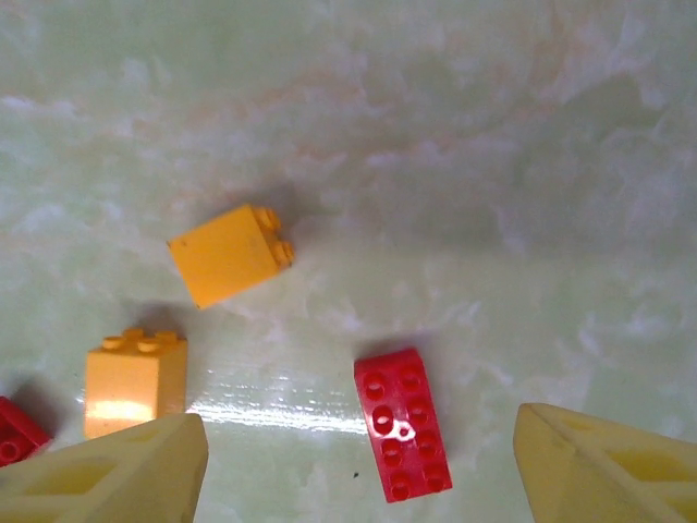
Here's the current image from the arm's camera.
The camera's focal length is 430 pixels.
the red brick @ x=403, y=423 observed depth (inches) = 7.6
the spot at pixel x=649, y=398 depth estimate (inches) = 8.2
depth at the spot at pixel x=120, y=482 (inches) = 2.5
